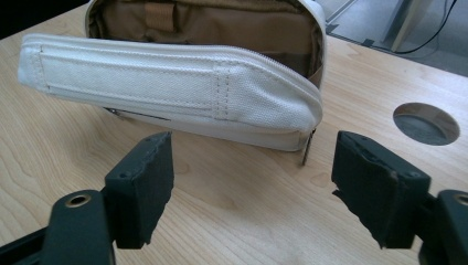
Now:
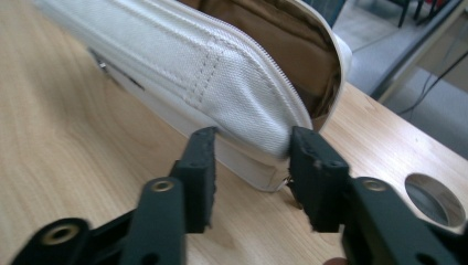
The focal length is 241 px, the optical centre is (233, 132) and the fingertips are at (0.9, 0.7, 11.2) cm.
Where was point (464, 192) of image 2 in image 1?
[459, 108]
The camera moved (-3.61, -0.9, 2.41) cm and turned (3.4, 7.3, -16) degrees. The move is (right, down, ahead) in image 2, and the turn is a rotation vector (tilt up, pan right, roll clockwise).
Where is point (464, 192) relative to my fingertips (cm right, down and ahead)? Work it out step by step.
Match in image 1: (459, 108)
Lens distortion: small
Corrected for the turn = (459, 108) rotated by (-3.4, -7.3, 16) degrees = (404, 177)
Disparity in x = 404 - 464 = -60 px
Pixels from centre = 404 - 233 = 171 px
Depth = (focal length * move right - pixels from centre * move ahead) / disparity = (241 * (-3.61) - 171 * 2.41) / (-60) = (-870.01 - 412.11) / (-60) = -1282.12 / (-60) = 21.4 cm
Right of the camera ~ 20.7 cm
Down from the camera ~ 5.4 cm
From the fingertips = (right, down, depth) - fingertips = (20.7, 5.4, 21.4) - (0.9, 0.7, 11.2) = (19.8, 4.7, 10.2) cm
Between the fingers? no
